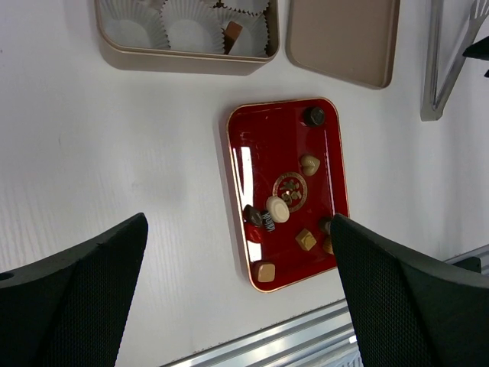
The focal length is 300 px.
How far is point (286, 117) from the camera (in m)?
0.402
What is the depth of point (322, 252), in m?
0.436
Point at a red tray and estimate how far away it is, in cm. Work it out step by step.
Pixel: (269, 135)
Opposite edges: (280, 102), (300, 280)
Apparent span = sqrt((300 - 280)^2 + (280 - 102)^2) = 179 px
True span: about 24.0 cm
Distance = focal length * true span / apparent span = 300 * 24.0 / 179 = 40.2 cm
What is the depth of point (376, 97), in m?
0.466
